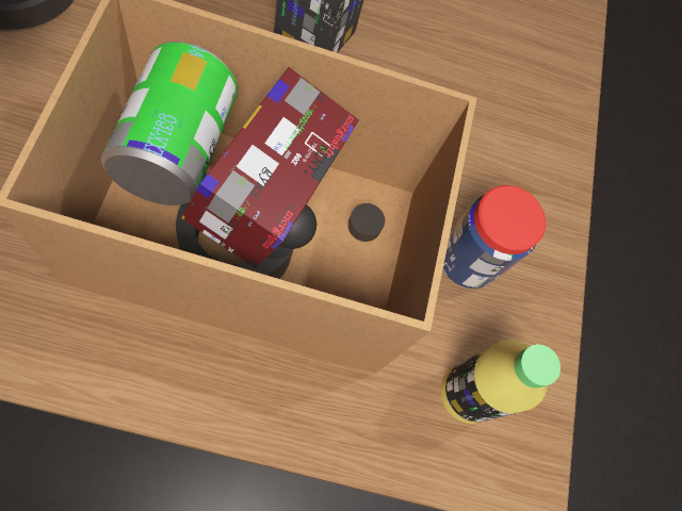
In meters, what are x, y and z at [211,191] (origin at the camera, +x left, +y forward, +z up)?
(0.088, 0.421, 0.044)

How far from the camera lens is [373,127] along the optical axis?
1.828ft

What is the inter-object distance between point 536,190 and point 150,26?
42.5 cm

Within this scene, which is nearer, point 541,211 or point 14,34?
point 541,211

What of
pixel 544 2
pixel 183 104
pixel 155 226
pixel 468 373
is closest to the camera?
pixel 183 104

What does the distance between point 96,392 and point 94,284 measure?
0.093 meters

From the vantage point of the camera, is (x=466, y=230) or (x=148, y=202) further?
(x=148, y=202)

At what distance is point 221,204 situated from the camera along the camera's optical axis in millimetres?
430

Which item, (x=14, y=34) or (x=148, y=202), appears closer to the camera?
(x=148, y=202)

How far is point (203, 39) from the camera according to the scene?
50.5 cm

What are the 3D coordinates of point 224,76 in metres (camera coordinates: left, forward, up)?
(0.092, 0.484, 0.141)

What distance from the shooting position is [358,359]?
543 millimetres

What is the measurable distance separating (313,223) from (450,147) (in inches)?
5.17

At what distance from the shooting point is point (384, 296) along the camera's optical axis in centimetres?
60.2

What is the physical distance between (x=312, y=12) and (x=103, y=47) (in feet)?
0.726

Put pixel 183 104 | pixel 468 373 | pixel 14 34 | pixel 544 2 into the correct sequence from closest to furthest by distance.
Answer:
pixel 183 104, pixel 468 373, pixel 14 34, pixel 544 2

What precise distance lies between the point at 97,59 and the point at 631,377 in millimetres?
1563

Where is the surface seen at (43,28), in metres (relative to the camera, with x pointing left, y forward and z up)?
(0.313, 0.646, 0.239)

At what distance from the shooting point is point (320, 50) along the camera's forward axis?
486 mm

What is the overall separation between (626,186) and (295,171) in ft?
5.396

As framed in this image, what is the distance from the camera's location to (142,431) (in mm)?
526

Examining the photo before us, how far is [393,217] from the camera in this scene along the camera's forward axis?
633mm

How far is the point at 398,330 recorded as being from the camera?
436 mm
